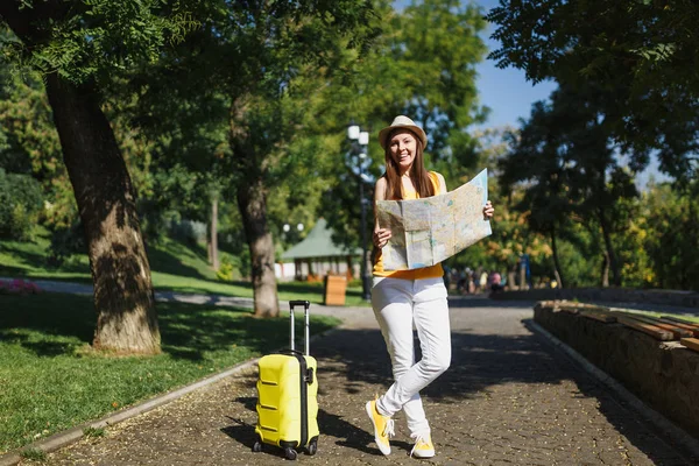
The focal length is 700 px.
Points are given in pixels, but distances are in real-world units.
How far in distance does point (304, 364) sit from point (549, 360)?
635 cm

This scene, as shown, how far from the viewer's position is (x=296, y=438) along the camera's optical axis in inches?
191

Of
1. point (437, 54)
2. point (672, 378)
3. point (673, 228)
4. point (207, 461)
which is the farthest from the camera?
point (437, 54)

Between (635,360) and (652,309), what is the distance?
11394 mm

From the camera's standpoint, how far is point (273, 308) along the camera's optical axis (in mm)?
17375

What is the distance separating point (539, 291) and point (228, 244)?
43.8 metres

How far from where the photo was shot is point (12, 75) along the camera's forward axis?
7.10 m

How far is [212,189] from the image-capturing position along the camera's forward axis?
28.7 meters

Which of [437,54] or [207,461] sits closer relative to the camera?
[207,461]

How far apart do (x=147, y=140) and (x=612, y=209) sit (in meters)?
20.0

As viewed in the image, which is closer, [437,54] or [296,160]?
[296,160]

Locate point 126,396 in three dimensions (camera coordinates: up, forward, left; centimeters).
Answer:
(-160, 685, 218)

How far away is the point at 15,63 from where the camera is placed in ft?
23.6

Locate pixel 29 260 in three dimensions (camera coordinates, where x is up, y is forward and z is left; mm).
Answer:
(-1240, 31812, 14485)

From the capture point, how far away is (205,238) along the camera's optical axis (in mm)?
63250

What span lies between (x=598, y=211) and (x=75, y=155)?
848 inches

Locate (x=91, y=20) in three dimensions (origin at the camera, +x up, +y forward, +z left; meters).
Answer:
(2.20, 7.27, 2.67)

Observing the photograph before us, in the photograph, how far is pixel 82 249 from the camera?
1131 inches

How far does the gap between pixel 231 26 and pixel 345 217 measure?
2806cm

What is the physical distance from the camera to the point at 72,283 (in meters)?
23.2

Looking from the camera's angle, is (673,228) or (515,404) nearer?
(515,404)

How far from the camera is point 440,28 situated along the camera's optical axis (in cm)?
3056

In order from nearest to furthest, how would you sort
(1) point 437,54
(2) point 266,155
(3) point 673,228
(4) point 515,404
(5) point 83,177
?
1. (4) point 515,404
2. (5) point 83,177
3. (2) point 266,155
4. (3) point 673,228
5. (1) point 437,54
